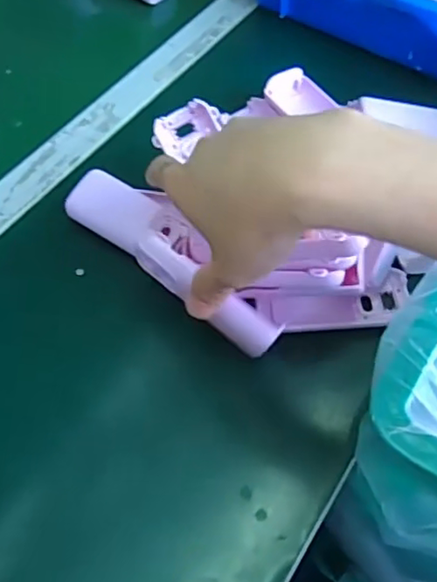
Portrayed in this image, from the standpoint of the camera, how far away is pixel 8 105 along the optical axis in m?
0.863

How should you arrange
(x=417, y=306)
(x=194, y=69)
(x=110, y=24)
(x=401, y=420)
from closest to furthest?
(x=401, y=420)
(x=417, y=306)
(x=194, y=69)
(x=110, y=24)

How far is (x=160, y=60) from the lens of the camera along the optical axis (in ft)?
1.856

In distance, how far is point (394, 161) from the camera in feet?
0.757

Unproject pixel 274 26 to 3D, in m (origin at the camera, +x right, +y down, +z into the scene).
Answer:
(0.058, -0.270, 0.603)

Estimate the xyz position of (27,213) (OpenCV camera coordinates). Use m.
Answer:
(-0.148, -0.060, 0.472)

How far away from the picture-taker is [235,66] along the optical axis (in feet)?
1.882

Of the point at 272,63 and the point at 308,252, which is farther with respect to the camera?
the point at 272,63

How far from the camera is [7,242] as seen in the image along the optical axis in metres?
0.464

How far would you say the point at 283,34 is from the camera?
23.60 inches

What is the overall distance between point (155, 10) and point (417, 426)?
510 millimetres

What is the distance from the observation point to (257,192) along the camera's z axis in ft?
0.838

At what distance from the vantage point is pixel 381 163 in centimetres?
23.1

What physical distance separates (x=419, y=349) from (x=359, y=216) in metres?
0.129

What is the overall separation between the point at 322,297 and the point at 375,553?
172 millimetres

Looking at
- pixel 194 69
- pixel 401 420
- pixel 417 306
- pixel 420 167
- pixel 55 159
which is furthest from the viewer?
pixel 194 69

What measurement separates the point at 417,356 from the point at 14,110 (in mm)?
729

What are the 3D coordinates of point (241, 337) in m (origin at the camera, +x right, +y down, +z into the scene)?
(0.014, 0.028, 0.371)

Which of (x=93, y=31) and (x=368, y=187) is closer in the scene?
(x=368, y=187)

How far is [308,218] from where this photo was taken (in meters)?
0.242

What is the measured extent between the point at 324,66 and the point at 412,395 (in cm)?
37.3

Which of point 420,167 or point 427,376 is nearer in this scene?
point 420,167

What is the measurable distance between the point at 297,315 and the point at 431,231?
19.9 centimetres
